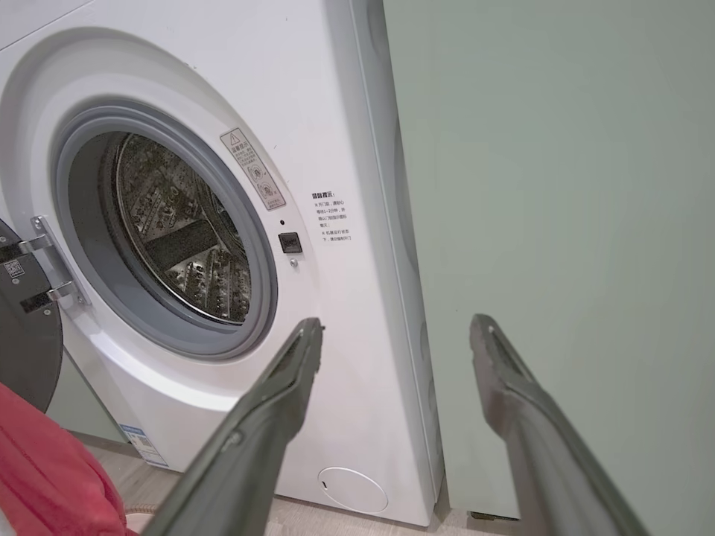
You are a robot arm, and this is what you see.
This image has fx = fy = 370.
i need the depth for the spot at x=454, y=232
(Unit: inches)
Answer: approx. 12.1 in
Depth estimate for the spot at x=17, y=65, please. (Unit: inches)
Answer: approx. 15.8 in
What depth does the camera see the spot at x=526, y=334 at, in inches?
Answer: approx. 12.9 in
